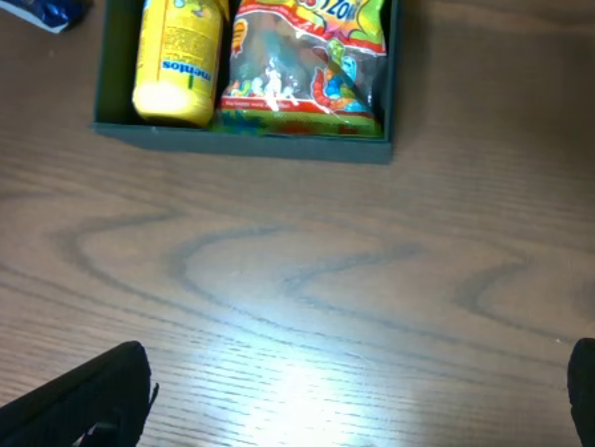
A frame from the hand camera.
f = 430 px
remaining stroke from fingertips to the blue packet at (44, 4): 0.310 metres
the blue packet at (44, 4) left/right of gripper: left
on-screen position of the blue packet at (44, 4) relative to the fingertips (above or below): above
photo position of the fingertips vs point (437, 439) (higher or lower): higher
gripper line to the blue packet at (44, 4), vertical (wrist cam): up 0.084 metres
